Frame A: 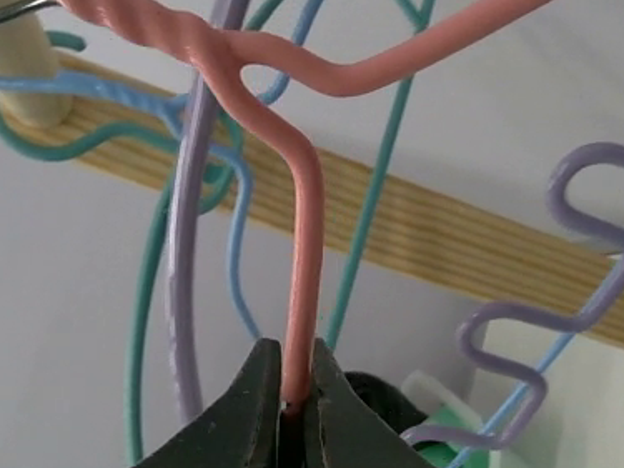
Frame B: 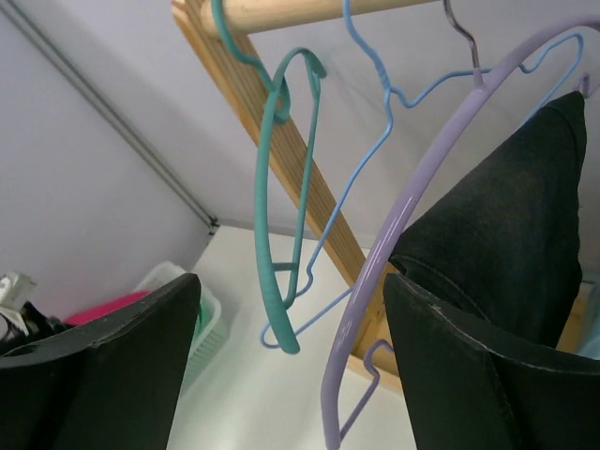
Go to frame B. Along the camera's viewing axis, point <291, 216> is 86.3 centimeters out.
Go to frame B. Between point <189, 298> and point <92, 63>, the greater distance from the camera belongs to point <92, 63>.
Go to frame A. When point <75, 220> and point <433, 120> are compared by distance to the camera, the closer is point <433, 120>.
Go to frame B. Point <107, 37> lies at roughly 62.5 centimeters from the camera.
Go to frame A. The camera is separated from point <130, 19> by 10.7 centimeters.
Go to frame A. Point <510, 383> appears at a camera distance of 82.3 centimeters.
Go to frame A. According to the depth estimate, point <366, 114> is 64.5 centimeters from the camera.
